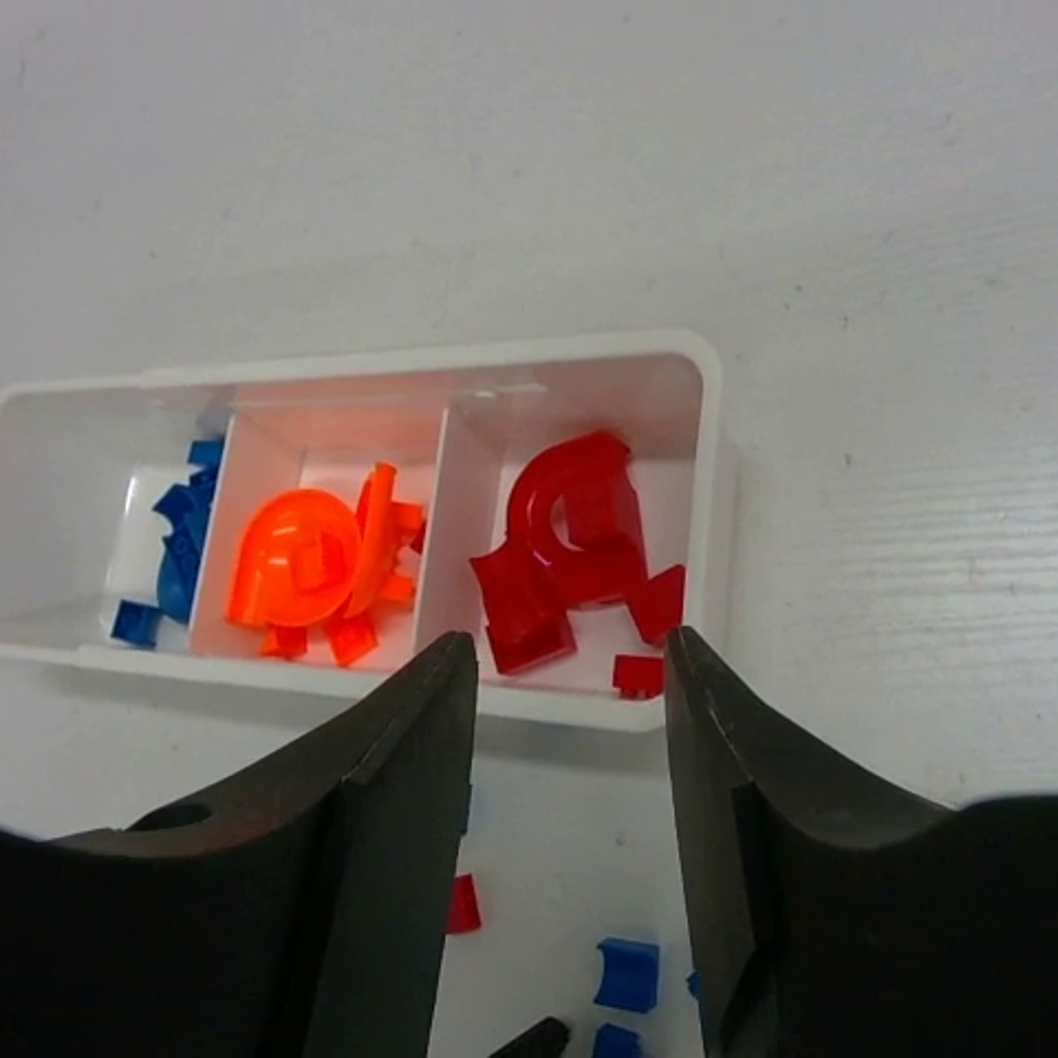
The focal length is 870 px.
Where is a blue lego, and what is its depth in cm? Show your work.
Pixel: (631, 964)
Edge pixels: (625, 1007), (630, 941)
Apparent size = sqrt((630 - 625)^2 + (1007 - 941)^2) = 66 px
Physical size: about 1.8 cm
Depth = focal length * physical size / apparent size = 870 * 1.8 / 66 = 23.7 cm
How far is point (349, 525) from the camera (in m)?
0.291
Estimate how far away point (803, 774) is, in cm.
8.4
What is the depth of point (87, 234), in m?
0.425
